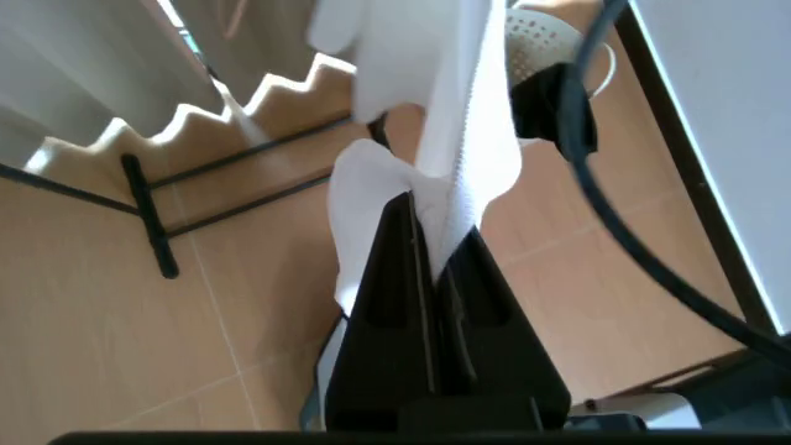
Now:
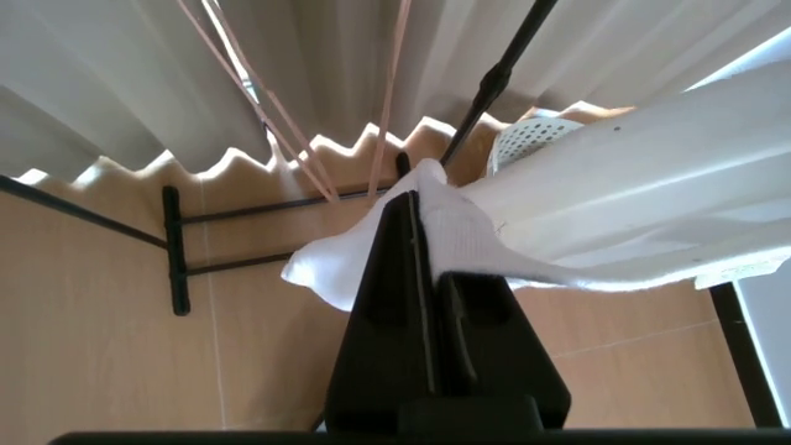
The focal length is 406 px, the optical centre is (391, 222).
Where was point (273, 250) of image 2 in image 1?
[248, 198]
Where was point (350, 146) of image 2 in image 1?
[302, 80]
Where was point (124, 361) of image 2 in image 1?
[126, 332]
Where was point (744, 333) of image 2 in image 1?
[710, 196]
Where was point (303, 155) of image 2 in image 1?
[256, 98]
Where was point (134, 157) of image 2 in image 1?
[83, 131]
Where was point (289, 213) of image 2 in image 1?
[256, 159]
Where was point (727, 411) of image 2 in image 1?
[700, 267]
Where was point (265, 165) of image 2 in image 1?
[220, 115]
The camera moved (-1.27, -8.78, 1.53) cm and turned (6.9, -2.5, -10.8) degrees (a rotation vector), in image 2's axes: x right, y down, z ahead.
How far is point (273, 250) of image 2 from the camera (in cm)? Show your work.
Same point in image 1: (248, 198)
Lens distortion: small
Without the rotation = (248, 198) rotated by (-6.9, 2.5, 10.8) degrees = (270, 222)
Parallax in y = 222 - 250 = -28 px
Pixels from centre = 222 - 222 = 0 px
Depth = (focal length × move down - pixels from centre × move ahead) / parallax = (406 × (-8.78) - 0 × 1.53) / (-28) = (-3564.68 - 0) / (-28) = -3564.68 / (-28) = 127.3 cm
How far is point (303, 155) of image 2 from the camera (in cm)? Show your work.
Same point in image 1: (256, 98)
Lens distortion: small
Without the rotation = (256, 98) rotated by (-6.9, 2.5, 10.8) degrees = (299, 130)
Parallax in y = 130 - 155 = -25 px
Pixels from centre = 130 - 222 = -92 px
Depth = (focal length × move down - pixels from centre × move ahead) / parallax = (406 × (-8.78) - (-92) × 1.53) / (-25) = (-3564.68 - (-140.76)) / (-25) = -3423.92 / (-25) = 137.0 cm
